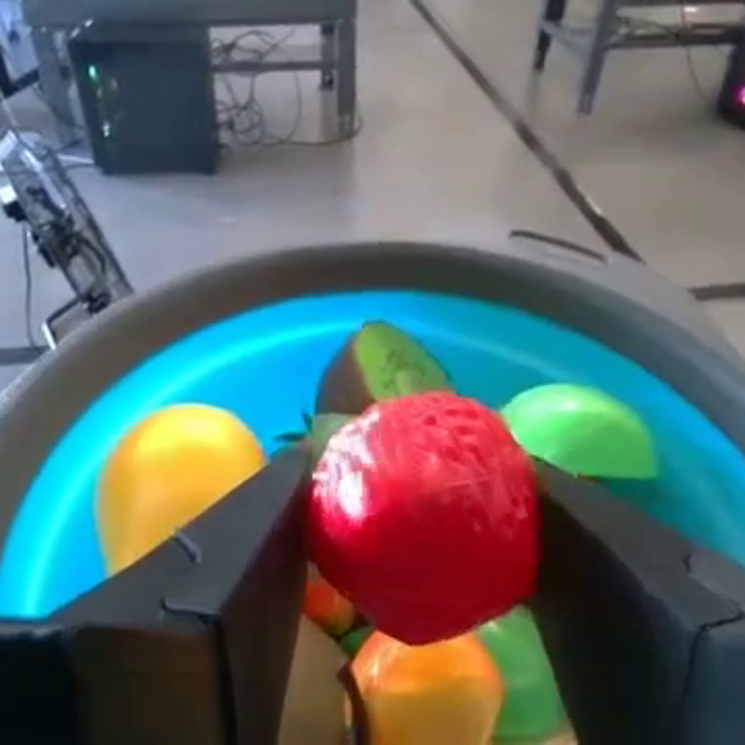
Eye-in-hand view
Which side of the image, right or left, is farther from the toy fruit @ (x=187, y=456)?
right
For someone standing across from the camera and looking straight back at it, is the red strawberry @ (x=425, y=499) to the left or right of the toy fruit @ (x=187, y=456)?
left
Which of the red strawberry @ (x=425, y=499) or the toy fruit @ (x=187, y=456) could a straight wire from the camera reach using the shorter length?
the red strawberry
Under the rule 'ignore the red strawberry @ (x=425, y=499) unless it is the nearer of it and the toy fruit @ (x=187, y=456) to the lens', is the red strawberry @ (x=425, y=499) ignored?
no
